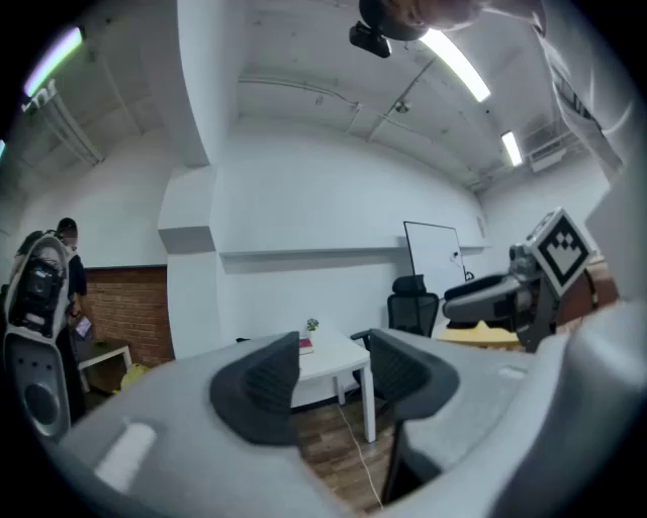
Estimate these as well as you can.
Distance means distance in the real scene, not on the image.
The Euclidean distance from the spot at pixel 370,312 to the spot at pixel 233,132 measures 227.0 centimetres.
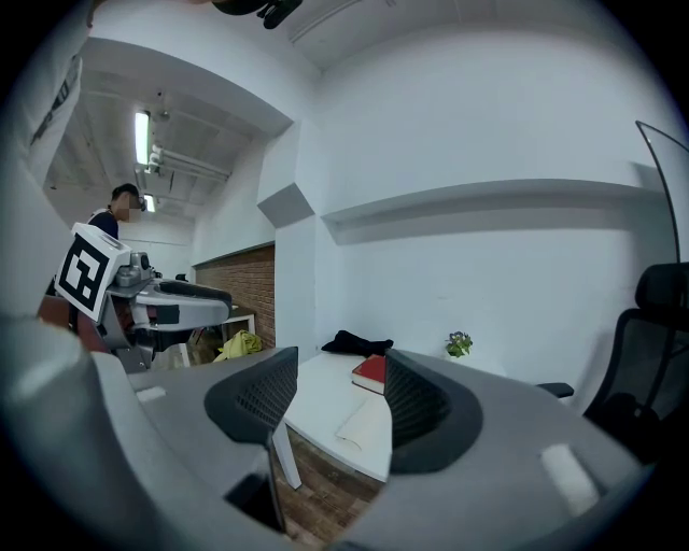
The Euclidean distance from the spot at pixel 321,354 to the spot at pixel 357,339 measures 20.2 centimetres.
